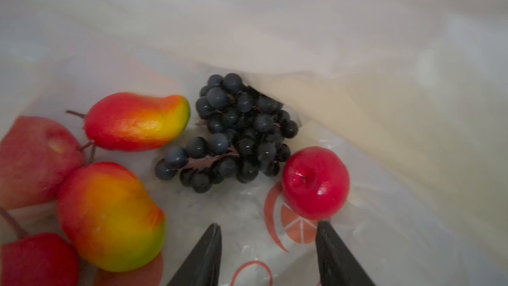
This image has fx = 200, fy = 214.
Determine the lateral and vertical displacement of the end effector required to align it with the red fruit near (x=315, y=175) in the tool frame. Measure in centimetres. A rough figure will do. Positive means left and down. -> [-4, 3]
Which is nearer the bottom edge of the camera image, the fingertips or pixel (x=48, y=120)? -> the fingertips
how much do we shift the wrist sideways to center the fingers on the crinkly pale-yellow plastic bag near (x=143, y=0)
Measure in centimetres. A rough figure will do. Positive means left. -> 19
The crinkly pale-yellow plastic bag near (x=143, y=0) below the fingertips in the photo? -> no
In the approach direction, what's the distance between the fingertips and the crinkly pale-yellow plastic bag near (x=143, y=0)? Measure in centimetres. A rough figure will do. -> 29
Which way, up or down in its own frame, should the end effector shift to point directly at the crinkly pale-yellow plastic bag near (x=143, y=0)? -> up
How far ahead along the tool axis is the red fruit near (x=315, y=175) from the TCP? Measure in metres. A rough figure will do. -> 0.07
